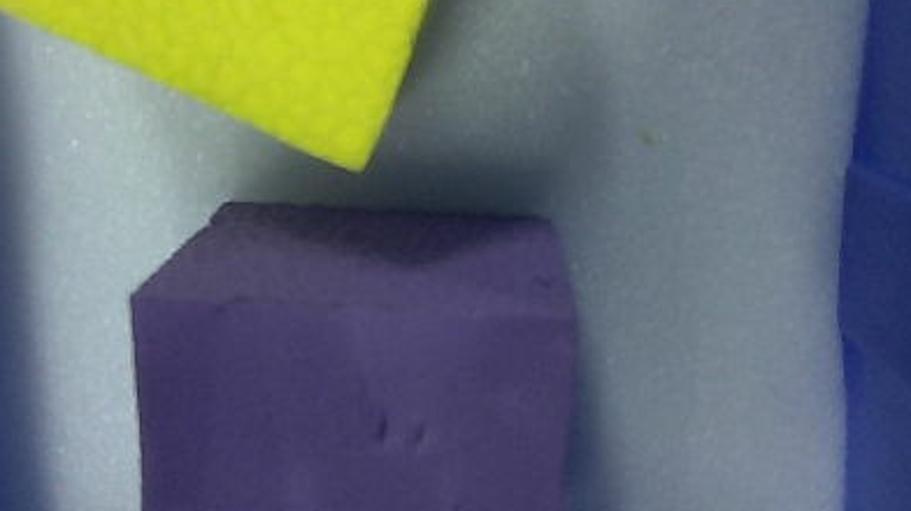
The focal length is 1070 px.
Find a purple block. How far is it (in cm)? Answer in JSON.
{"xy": [359, 372], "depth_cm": 14.6}
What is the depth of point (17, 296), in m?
0.205
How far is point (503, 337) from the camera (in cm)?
14.4
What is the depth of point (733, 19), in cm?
19.2
